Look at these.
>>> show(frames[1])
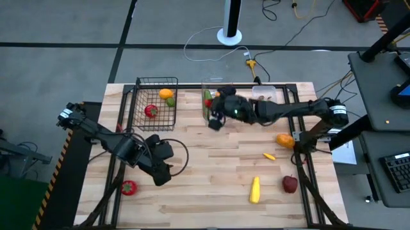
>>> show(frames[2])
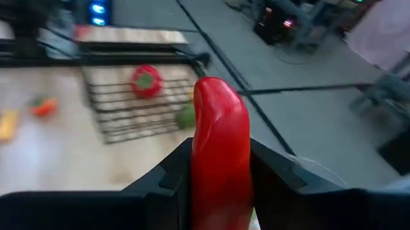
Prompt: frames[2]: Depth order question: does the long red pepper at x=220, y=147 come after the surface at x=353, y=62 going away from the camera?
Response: No

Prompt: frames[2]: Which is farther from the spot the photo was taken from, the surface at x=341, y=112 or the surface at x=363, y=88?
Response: Measured from the camera, the farther of the surface at x=341, y=112 and the surface at x=363, y=88 is the surface at x=363, y=88.

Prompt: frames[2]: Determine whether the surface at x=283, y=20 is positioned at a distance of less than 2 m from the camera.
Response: No

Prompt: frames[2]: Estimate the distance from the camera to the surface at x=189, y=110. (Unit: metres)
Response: The camera's distance to the surface at x=189, y=110 comes out to 0.43 m.

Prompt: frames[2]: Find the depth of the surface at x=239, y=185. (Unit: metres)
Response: Looking through the camera, the surface at x=239, y=185 is about 0.08 m away.

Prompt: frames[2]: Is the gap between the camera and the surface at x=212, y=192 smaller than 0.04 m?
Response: No

